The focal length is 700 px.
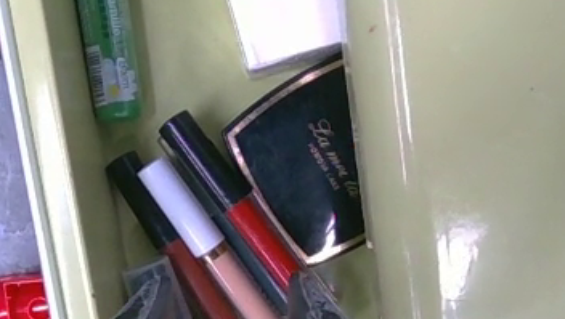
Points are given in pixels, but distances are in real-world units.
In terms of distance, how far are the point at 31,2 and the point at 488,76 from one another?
0.450ft

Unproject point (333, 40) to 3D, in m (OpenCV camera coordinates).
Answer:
(0.016, -0.038, 0.230)

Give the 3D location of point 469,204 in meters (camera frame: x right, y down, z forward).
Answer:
(0.048, 0.012, 0.181)

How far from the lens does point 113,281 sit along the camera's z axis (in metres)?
0.244

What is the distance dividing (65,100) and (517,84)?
13.6cm

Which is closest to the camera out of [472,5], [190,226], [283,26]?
[472,5]

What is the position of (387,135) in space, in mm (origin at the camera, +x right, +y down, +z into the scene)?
(27, -6, 182)

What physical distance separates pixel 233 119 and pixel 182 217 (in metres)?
0.045

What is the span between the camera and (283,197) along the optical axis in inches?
10.23

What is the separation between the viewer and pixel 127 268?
0.857 ft

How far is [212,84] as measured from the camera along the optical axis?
0.276 m

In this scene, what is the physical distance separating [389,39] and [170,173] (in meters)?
0.108

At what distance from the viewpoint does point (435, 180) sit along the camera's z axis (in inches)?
7.12

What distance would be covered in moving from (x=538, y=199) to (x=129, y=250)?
157 millimetres

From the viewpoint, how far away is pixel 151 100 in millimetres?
274

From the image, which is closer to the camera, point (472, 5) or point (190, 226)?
point (472, 5)

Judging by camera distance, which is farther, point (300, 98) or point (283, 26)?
point (300, 98)

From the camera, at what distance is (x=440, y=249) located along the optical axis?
182 mm

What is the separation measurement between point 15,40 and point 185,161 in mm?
70

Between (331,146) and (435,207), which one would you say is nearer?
(435,207)

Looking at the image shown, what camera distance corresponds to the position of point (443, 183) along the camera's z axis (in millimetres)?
181

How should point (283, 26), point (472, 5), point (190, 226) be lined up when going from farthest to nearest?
point (190, 226)
point (283, 26)
point (472, 5)

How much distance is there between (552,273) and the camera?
18.1cm
